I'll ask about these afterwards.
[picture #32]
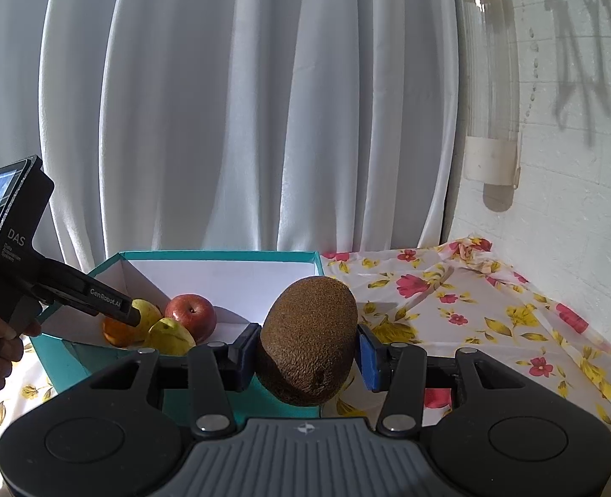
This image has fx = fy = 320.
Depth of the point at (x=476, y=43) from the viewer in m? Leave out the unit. 0.446
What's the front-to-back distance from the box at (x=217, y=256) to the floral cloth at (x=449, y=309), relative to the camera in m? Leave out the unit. 0.062
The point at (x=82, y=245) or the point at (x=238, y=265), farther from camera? point at (x=82, y=245)
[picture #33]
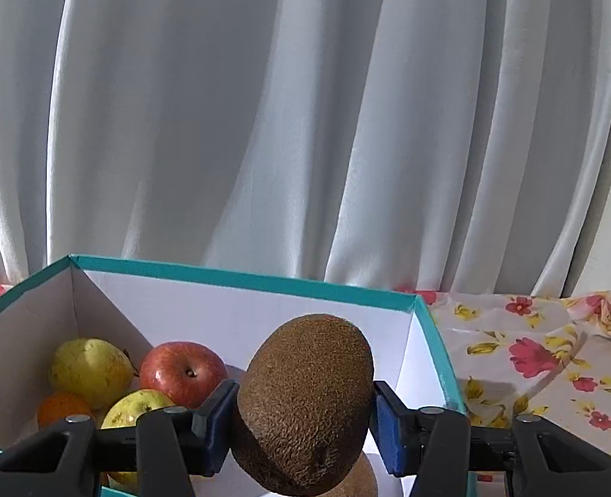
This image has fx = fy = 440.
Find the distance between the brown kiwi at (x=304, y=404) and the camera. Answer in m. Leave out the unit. 0.110
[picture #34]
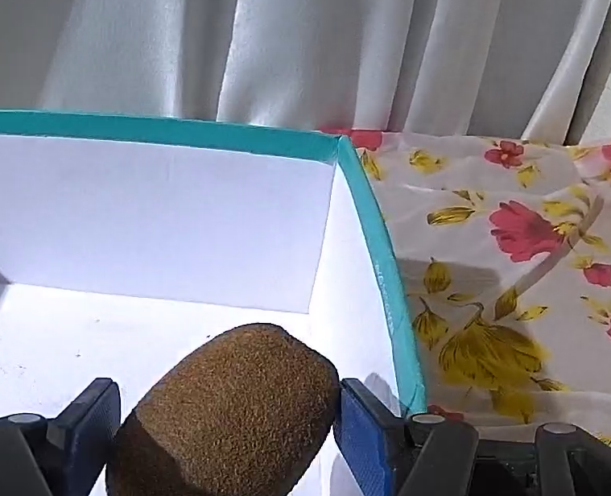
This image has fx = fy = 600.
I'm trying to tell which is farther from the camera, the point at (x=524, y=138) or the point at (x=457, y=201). point at (x=524, y=138)
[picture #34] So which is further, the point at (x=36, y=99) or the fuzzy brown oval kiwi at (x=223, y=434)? point at (x=36, y=99)
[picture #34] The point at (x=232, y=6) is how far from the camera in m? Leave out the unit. 0.447
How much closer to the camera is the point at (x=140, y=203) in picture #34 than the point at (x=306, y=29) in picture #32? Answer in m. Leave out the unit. 0.176
